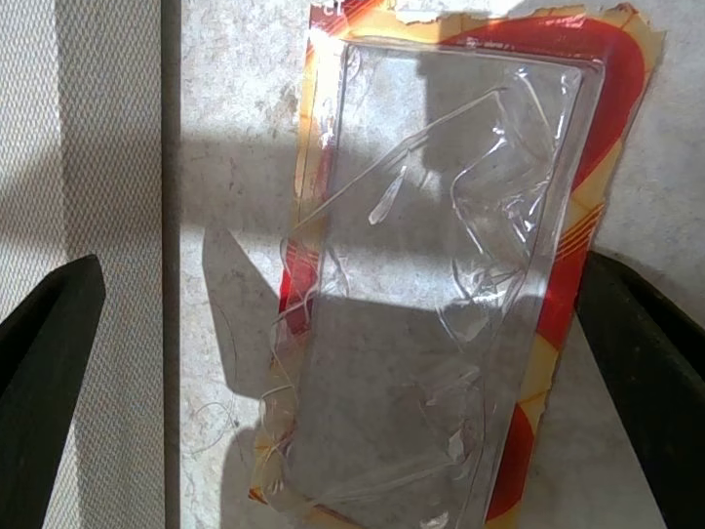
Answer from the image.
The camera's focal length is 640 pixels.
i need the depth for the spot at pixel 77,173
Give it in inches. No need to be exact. 6 in
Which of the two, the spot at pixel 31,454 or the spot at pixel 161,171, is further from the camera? the spot at pixel 161,171
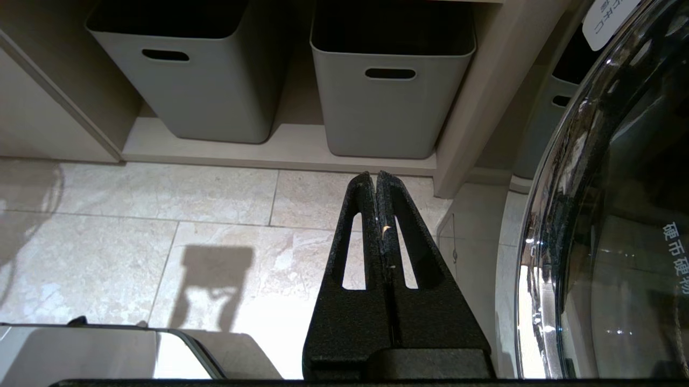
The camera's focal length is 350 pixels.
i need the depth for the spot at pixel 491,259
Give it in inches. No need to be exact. 16 in
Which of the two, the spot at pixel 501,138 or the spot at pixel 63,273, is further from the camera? the spot at pixel 63,273
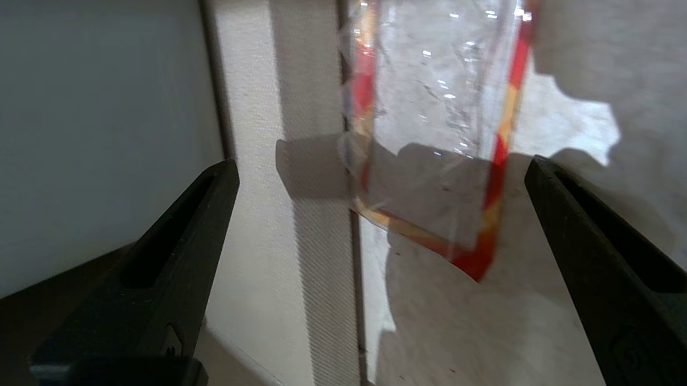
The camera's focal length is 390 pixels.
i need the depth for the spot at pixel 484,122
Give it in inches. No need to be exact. 4 in
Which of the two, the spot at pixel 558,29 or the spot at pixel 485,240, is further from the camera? the spot at pixel 485,240
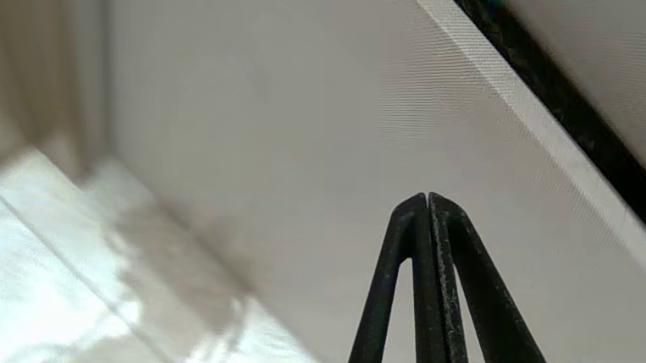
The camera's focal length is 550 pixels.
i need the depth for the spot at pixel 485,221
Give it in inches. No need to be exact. 10 in
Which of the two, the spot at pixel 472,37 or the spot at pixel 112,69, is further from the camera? the spot at pixel 112,69
